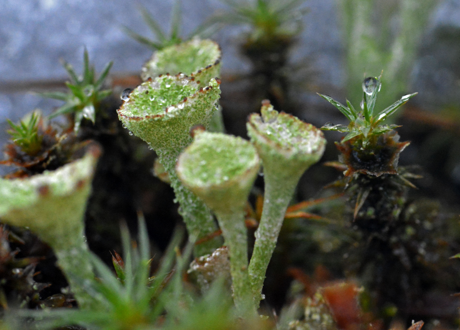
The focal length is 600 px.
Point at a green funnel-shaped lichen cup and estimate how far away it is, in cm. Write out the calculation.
Location: (279, 176)
Edge pixels: (257, 304), (289, 115)
Apparent size = √((289 − 257)² + (304 − 115)²) = 192 px
Actual size ≈ 1.6 cm
Distance from the camera = focal length × actual size / apparent size = 600 × 1.6 / 192 = 5.0 cm
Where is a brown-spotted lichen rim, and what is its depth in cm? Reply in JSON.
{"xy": [166, 109], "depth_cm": 5.1}
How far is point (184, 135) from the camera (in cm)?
5.4
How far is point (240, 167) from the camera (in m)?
0.04
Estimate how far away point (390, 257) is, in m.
0.07
